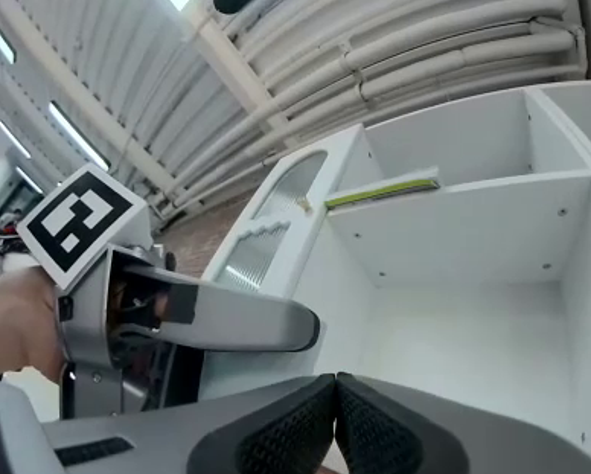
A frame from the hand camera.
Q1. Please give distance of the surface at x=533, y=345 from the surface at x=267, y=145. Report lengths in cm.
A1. About 157.5 cm

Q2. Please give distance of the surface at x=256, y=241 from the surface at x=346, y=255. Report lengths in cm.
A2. About 18.1 cm

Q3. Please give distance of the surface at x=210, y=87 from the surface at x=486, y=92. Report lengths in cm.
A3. About 189.2 cm

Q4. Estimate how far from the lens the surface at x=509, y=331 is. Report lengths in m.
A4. About 0.264 m

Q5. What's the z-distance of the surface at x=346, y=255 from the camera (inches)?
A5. About 16.4 in

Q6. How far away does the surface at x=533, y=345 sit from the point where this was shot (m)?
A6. About 0.224 m

